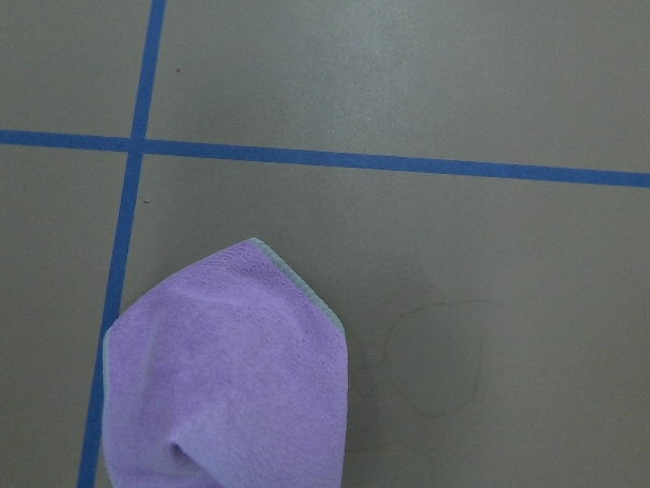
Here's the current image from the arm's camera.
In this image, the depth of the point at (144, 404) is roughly 23.2 cm.
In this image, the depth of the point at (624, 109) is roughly 34.4 cm.
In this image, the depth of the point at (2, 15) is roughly 34.5 cm.
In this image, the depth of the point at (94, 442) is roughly 29.5 cm.
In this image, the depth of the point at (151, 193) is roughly 32.4 cm.
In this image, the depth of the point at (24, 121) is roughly 33.1 cm.
